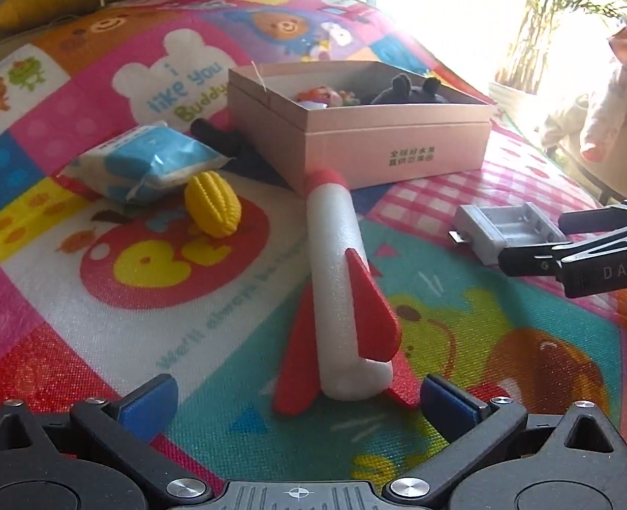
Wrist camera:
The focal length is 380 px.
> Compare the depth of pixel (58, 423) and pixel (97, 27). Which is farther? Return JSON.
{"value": "pixel (97, 27)"}
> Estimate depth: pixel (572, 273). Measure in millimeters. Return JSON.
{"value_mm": 148}
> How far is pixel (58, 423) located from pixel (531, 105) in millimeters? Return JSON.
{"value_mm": 1831}
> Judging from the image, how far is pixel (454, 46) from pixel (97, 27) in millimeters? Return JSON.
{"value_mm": 1985}
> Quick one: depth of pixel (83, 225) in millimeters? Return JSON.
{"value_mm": 250}
